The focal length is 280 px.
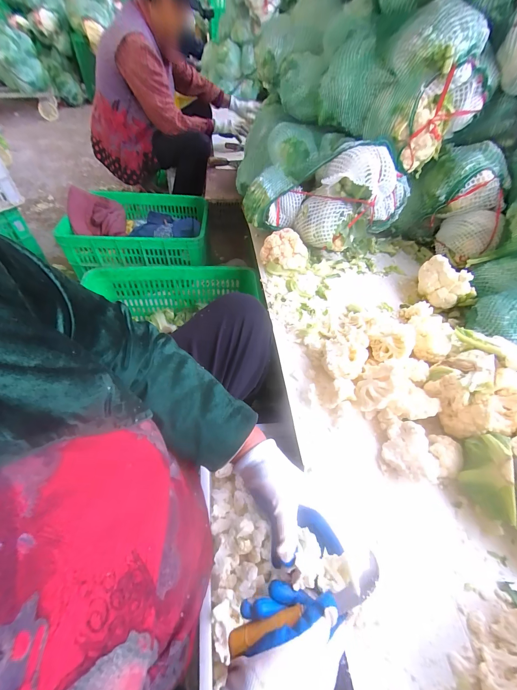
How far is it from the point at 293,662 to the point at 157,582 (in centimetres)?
15.0

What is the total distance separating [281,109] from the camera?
96.2 centimetres

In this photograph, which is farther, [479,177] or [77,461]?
[479,177]

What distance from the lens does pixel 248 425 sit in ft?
1.232

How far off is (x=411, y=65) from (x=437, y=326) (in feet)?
1.875

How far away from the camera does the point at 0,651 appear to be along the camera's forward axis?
15.2 centimetres

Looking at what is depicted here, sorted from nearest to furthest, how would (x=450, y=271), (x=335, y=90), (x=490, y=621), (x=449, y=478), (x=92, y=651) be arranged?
(x=92, y=651) → (x=490, y=621) → (x=449, y=478) → (x=450, y=271) → (x=335, y=90)

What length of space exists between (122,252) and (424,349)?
3.368 feet

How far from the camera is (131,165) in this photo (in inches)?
54.99

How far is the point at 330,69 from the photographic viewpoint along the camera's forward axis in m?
0.762

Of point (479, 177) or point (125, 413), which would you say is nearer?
point (125, 413)

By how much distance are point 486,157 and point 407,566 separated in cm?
94.5

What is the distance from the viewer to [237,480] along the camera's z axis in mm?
600

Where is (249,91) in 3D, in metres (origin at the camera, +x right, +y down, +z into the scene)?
(-0.062, -1.769, 1.953)

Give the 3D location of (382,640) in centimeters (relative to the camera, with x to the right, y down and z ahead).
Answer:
(15.5, 37.0, 35.1)

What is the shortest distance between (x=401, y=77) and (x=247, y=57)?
1.566m

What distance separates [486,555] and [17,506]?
1.917ft

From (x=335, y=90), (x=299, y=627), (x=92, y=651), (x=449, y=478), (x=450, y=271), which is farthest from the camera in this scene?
(x=335, y=90)

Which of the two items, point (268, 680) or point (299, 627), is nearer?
point (268, 680)

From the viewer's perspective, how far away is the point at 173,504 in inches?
11.61

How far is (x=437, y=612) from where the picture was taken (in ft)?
1.226

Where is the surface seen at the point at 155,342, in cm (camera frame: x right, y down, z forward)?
(-13.7, -0.3, 37.4)

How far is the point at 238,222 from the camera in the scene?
5.732 feet
